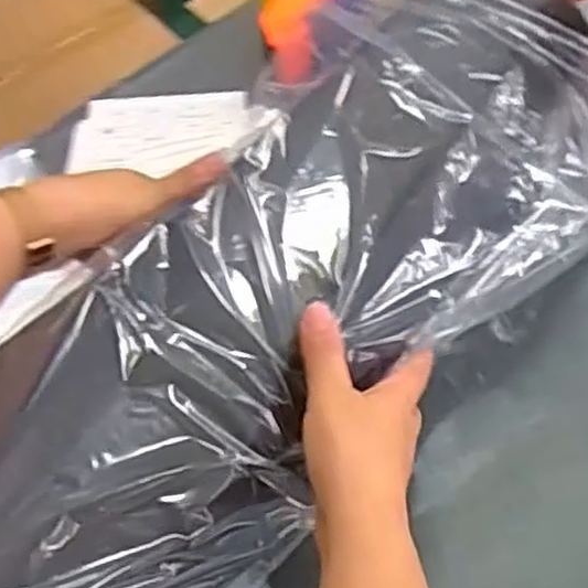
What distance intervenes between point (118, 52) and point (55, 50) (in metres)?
0.08

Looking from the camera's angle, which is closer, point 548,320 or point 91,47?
point 548,320

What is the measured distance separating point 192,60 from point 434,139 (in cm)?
38.2

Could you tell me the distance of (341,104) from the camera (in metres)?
0.52

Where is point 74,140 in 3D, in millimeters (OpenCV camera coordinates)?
(-195, -135, 769)

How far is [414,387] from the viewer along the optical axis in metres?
0.47

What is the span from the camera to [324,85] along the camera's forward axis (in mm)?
546

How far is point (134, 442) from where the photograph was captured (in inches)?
16.37

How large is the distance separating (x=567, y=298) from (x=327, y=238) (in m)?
0.29

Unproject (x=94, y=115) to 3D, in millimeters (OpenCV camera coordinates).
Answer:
(-181, -161, 788)

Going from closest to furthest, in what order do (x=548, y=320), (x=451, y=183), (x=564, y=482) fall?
(x=451, y=183) < (x=564, y=482) < (x=548, y=320)

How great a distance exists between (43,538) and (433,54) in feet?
1.19

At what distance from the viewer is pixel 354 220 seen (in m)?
0.48

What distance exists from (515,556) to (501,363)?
17.7cm

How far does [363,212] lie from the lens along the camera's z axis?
48.6 cm

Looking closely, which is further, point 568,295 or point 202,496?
point 568,295

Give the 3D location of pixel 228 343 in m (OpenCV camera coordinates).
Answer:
(-0.034, 0.027, 0.445)

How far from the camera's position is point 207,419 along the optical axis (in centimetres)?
42.7

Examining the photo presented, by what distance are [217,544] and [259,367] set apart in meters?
0.10

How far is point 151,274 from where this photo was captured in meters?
0.47

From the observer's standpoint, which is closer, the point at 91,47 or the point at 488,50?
the point at 488,50

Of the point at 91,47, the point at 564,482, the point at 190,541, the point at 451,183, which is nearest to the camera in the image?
the point at 190,541

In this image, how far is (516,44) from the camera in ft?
1.72
